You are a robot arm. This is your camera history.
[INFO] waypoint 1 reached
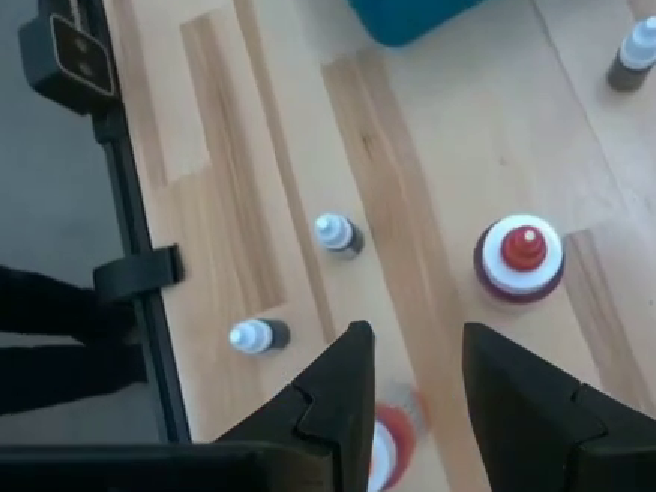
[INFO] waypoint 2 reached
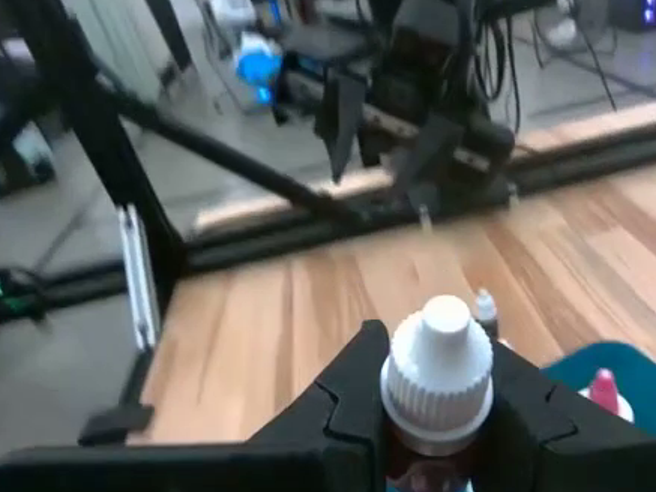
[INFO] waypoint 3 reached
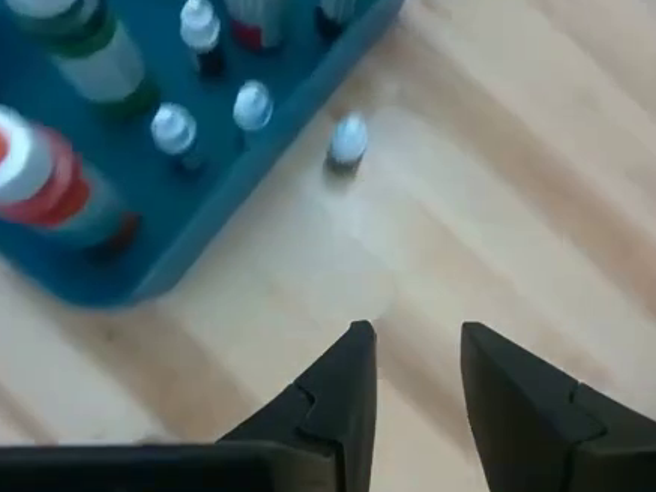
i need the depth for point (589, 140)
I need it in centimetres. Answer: 29 cm.
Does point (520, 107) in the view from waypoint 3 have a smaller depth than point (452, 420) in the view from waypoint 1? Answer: No.
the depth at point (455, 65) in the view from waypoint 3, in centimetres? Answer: 30 cm.
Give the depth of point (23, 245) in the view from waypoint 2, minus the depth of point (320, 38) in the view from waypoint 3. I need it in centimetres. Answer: 266 cm.
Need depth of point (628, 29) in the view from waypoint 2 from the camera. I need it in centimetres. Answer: 360 cm.
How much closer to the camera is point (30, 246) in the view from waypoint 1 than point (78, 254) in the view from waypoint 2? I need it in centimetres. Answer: 124 cm.
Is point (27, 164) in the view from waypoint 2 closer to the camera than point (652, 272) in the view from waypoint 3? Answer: No.
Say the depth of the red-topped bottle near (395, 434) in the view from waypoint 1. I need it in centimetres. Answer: 18 cm.
